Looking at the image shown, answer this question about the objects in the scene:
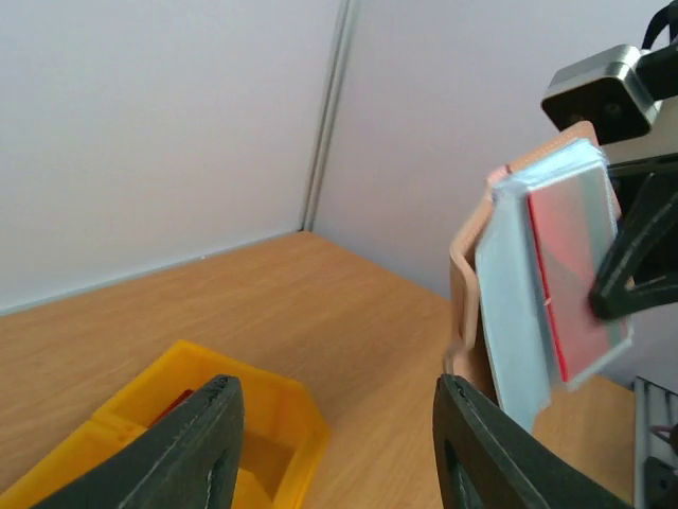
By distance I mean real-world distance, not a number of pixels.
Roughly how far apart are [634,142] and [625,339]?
10.6 centimetres

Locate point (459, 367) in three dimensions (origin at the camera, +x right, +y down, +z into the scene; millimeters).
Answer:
(40, 37, 134)

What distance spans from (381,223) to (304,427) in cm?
56.3

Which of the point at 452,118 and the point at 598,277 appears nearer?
the point at 598,277

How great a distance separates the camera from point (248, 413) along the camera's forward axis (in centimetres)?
42.9

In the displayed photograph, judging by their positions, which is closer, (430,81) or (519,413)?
(519,413)

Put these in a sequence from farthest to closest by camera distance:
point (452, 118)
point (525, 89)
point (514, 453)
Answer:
point (452, 118), point (525, 89), point (514, 453)

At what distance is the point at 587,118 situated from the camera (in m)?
0.217

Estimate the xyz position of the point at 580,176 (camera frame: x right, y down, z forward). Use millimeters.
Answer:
(106, -33, 179)

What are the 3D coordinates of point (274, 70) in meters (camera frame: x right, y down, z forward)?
(-0.112, -0.334, 0.763)

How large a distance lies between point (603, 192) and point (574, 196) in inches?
0.84

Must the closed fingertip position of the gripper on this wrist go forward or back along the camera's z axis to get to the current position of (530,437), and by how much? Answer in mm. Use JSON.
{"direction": "back", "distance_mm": 29}

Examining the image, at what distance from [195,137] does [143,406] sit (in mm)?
454

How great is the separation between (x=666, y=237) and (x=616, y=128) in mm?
60

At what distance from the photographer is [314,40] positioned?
81.3 centimetres

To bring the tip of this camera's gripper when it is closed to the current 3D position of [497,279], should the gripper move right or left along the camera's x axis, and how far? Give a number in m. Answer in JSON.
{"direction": "right", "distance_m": 0.055}

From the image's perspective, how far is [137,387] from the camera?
36.5 cm

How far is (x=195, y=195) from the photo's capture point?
0.731 m

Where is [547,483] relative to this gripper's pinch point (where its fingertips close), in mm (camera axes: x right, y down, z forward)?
(28, -3, -40)

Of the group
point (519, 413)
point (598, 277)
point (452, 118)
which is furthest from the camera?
point (452, 118)

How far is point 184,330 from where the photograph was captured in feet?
1.861

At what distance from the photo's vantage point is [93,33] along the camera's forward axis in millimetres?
505

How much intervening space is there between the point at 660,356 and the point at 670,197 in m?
0.643

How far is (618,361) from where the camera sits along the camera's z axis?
70.6cm

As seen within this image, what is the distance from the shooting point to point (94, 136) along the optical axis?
0.554m

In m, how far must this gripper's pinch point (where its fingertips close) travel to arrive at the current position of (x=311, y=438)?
0.341

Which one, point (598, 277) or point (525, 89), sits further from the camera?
point (525, 89)
